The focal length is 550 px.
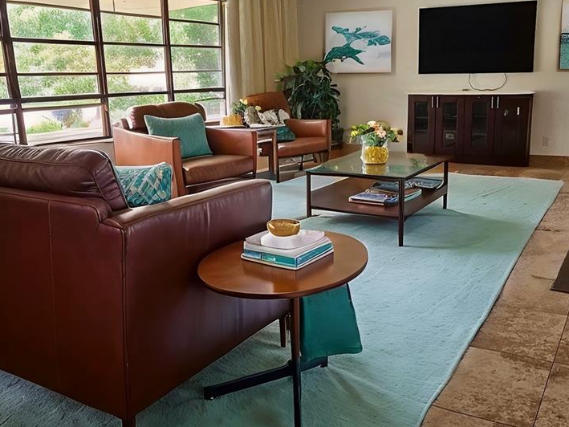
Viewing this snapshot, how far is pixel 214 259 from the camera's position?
1743mm

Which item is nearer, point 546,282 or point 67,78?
point 546,282

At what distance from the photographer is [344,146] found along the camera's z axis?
7777 mm

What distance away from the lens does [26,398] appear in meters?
1.99

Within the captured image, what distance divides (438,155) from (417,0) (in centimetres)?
197

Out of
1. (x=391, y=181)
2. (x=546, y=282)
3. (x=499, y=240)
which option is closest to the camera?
(x=546, y=282)

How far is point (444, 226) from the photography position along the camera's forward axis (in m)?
3.85

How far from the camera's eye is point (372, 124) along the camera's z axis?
4.29 m

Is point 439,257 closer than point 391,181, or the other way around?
point 439,257

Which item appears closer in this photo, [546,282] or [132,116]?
[546,282]

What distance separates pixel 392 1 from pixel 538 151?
264 centimetres

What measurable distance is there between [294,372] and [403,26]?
619 centimetres

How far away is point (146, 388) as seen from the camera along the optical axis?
161 centimetres

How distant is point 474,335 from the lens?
2.29 metres

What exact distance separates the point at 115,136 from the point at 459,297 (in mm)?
3344

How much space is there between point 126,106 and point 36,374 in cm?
437

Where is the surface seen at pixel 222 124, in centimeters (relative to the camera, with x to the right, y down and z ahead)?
(-62, -92, 580)

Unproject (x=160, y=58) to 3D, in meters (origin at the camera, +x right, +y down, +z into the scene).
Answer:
(-1.30, -1.67, 6.05)

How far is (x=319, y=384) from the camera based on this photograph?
1.97m

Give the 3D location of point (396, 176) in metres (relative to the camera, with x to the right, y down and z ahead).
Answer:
(0.75, -0.24, 3.56)

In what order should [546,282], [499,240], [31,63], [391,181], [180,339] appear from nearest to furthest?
[180,339]
[546,282]
[499,240]
[391,181]
[31,63]

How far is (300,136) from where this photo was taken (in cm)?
621

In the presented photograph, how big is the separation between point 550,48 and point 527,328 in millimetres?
4862
